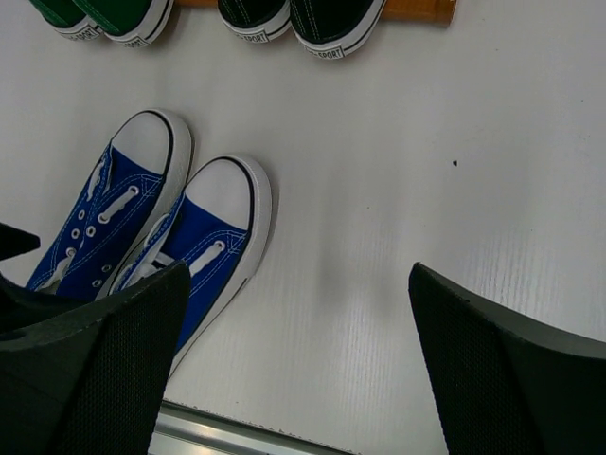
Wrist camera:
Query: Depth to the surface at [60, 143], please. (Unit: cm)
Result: ~40.8 cm
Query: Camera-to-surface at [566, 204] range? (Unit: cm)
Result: ~27.0 cm
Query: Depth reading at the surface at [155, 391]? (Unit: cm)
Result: ~11.8 cm
